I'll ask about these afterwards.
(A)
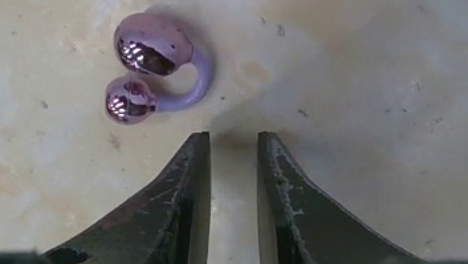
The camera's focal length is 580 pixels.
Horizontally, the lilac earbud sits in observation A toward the left.
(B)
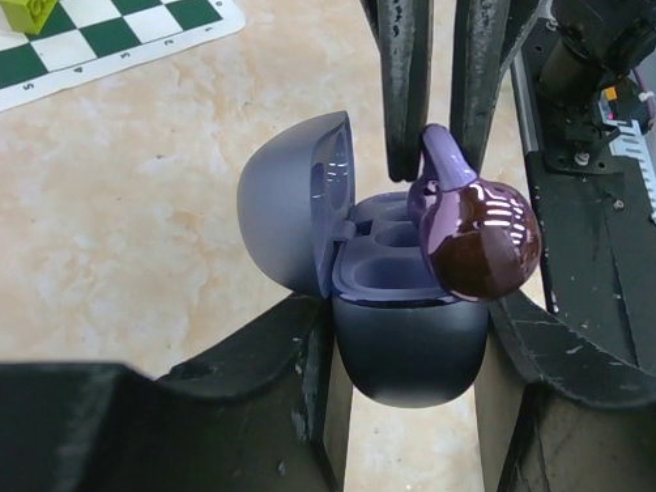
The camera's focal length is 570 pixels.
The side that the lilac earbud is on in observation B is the right.
